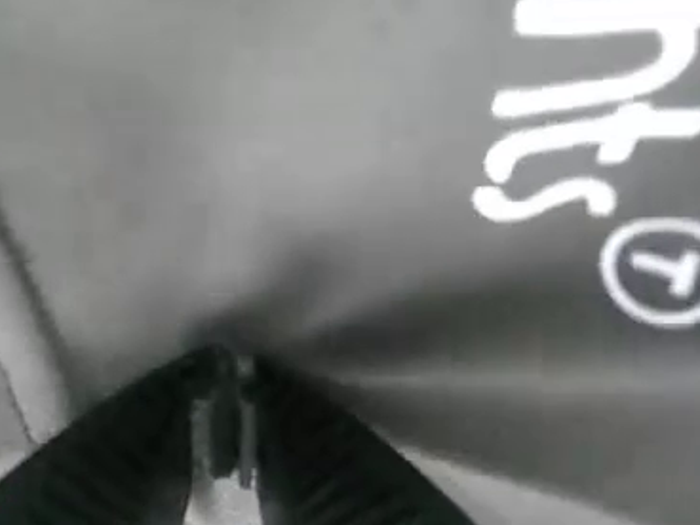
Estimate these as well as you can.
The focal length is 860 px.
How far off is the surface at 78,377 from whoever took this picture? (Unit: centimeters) approximately 14.1 cm
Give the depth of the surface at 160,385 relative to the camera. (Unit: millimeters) approximately 118 mm
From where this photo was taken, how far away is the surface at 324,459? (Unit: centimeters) approximately 10.6 cm
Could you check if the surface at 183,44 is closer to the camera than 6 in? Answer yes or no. yes
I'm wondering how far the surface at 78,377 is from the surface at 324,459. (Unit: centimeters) approximately 5.5 cm
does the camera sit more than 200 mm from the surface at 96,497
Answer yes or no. no
